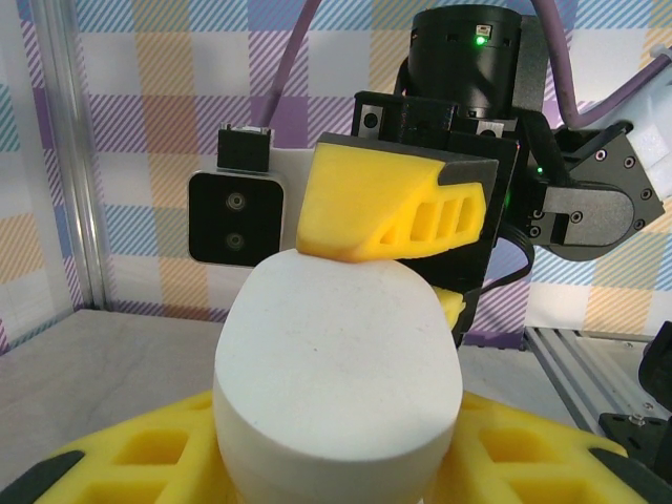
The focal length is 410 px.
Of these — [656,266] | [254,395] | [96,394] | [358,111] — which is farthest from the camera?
[656,266]

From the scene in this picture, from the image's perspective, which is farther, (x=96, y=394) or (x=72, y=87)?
(x=72, y=87)

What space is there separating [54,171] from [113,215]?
109 mm

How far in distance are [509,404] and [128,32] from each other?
728mm

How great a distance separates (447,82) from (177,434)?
0.641 feet

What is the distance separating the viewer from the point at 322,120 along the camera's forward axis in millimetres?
610

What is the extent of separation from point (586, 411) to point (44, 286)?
2.509 ft

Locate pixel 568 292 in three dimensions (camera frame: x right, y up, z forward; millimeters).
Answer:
(365, -60, 626)

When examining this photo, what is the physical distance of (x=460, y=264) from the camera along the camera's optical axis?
15.2 centimetres

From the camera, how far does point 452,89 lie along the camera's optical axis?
202mm

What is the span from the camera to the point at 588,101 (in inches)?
21.83

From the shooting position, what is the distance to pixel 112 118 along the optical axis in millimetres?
652

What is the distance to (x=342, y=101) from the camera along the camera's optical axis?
1.963 feet

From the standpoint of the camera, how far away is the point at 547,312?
25.19 inches

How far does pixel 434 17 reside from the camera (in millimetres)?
203

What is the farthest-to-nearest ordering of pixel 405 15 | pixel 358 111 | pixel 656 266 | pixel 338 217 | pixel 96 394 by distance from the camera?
1. pixel 656 266
2. pixel 405 15
3. pixel 96 394
4. pixel 358 111
5. pixel 338 217

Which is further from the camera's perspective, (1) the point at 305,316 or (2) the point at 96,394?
(2) the point at 96,394

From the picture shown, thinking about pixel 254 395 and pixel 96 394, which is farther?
pixel 96 394

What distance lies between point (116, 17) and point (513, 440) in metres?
0.747

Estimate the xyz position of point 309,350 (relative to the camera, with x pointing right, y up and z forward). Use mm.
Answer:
(-3, -16, 66)

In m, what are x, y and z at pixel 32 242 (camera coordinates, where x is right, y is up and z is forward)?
(-0.446, 0.017, 0.610)

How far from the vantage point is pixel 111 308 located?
745mm

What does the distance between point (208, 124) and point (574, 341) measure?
25.27 inches
